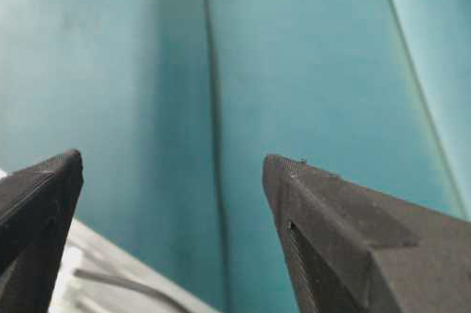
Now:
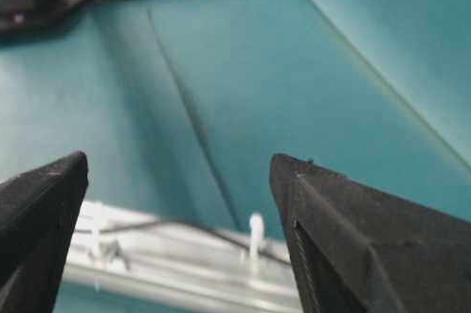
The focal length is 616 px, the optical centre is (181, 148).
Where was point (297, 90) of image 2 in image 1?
[342, 119]
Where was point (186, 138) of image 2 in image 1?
[199, 141]
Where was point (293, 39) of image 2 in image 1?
[357, 45]
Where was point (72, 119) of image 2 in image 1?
[72, 63]
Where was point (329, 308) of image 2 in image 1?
on the gripper
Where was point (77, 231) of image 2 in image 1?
hidden
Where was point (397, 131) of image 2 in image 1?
hidden
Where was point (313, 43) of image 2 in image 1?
[377, 60]
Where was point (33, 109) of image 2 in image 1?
[29, 29]
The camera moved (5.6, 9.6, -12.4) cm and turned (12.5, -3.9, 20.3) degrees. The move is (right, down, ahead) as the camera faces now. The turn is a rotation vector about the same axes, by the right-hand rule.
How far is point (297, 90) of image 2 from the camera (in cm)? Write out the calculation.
In image 1: (342, 119)
Lens distortion: small
Without the rotation = (342, 119) rotated by (-12.5, 3.9, -20.3) degrees = (391, 189)
Parallax in y = 189 − 90 = 99 px
Pixels from centre = 189 − 148 = 41 px
Depth = (focal length × move down − pixels from centre × move ahead) ÷ parallax = (616 × 9.6 − 41 × (-12.4)) ÷ 99 = (5913.6 − (-508.4)) ÷ 99 = 6422 ÷ 99 = 64.9 cm
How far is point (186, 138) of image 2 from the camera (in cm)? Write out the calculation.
In image 1: (199, 141)
Lens distortion: small
Without the rotation = (199, 141) rotated by (-12.5, 3.9, -20.3) degrees = (262, 261)
Parallax in y = 261 − 138 = 123 px
Pixels from centre = 261 − 148 = 113 px
Depth = (focal length × move down − pixels from centre × move ahead) ÷ parallax = (616 × 9.6 − 113 × (-12.4)) ÷ 123 = (5913.6 − (-1401.2)) ÷ 123 = 7314.8 ÷ 123 = 59.5 cm
